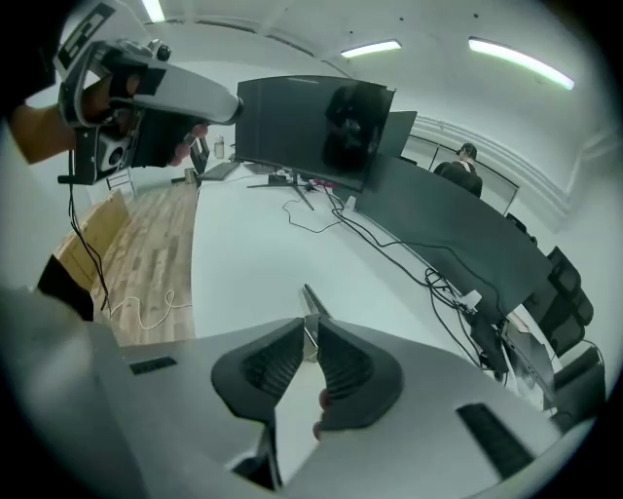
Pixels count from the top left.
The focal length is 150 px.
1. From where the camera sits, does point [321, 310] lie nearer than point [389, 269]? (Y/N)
Y.
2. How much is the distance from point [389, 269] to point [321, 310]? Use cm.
The direct distance between point [389, 269] and point [321, 310] works out to 23.3 cm.
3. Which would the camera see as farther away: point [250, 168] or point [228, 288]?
Comparing how far point [250, 168] and point [228, 288] are from the camera, the farther is point [250, 168].
